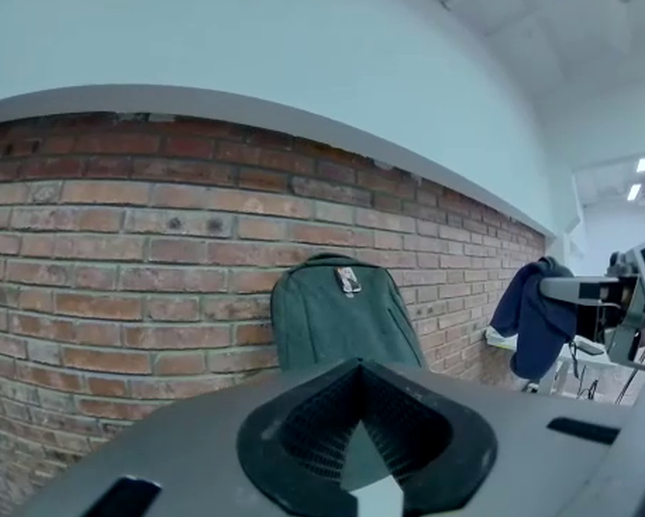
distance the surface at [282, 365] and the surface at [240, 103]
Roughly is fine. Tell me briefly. Close to 47 centimeters.
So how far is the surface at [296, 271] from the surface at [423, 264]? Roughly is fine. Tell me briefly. 45 centimeters or so.
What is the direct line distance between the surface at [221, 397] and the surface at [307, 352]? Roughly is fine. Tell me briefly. 25 centimeters
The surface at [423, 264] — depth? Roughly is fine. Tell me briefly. The camera is 66 centimeters from the surface at [423, 264].
